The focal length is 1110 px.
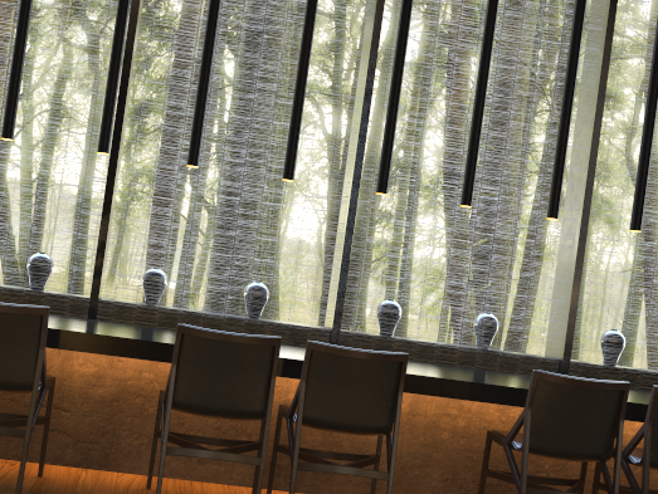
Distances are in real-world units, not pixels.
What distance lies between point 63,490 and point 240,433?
102cm

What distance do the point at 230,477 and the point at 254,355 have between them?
1.04 meters

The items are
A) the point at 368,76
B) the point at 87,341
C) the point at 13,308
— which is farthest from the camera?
the point at 368,76

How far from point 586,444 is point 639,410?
591mm

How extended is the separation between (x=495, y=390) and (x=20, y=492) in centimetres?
230

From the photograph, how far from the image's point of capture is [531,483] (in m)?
5.24

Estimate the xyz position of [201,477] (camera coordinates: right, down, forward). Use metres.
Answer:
(-0.64, 1.16, 5.61)

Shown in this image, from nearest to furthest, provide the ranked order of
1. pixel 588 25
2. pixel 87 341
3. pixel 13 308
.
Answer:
pixel 13 308 → pixel 87 341 → pixel 588 25

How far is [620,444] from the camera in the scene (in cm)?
512

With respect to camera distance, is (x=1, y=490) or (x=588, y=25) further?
(x=588, y=25)

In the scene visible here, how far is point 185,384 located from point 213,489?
2.74ft

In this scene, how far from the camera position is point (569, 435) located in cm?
512

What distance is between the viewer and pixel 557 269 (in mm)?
7205

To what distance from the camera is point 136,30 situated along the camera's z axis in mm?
6815

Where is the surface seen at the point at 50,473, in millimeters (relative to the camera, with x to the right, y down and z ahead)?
(-1335, 1088, 5297)

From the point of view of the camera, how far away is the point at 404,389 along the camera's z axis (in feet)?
17.8

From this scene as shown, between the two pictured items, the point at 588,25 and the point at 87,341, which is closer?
the point at 87,341

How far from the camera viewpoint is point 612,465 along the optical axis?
5.93 metres

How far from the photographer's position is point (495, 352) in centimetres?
714

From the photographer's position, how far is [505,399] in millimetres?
5492

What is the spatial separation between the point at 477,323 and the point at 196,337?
2821 mm

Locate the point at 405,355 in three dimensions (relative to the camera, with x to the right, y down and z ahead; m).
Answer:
(0.34, 0.48, 4.96)

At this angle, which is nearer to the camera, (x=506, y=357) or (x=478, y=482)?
(x=478, y=482)
